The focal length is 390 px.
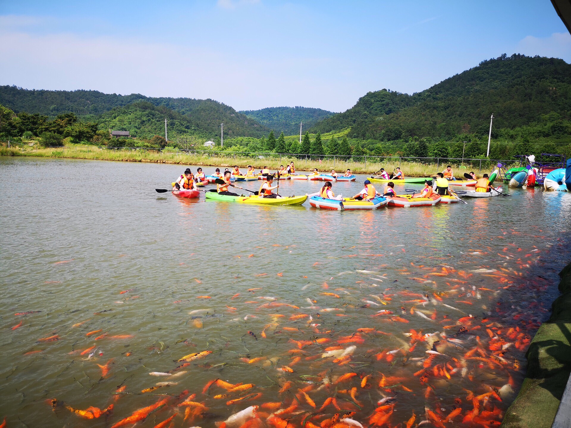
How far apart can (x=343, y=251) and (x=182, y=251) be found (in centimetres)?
432

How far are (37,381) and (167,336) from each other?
1.67m

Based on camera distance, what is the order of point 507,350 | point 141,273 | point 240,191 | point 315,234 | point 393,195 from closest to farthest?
point 507,350 → point 141,273 → point 315,234 → point 393,195 → point 240,191

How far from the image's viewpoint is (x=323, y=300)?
7.29 meters

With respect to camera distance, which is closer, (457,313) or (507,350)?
(507,350)

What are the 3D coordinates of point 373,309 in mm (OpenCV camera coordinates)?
(1554, 1685, 6910)

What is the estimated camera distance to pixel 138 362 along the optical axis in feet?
16.8

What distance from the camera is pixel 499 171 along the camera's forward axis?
35312 mm

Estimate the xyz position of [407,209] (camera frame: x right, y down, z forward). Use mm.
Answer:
(5956, -240, 19234)

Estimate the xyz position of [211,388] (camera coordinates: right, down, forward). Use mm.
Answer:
(-878, 2056, 4637)

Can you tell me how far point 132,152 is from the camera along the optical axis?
49.8m

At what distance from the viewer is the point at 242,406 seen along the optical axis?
4.33 metres

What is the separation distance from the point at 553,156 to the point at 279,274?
198ft

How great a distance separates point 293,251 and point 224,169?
31.3m

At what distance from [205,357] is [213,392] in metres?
0.76

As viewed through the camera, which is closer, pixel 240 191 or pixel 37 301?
pixel 37 301

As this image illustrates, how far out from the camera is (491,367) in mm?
5168

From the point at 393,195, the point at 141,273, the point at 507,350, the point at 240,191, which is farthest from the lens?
the point at 240,191

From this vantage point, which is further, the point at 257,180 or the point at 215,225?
the point at 257,180

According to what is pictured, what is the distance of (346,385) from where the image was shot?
4.74 metres

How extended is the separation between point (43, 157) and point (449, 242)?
50.9 m

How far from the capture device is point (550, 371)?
4.39m

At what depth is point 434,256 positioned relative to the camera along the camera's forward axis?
10617 millimetres
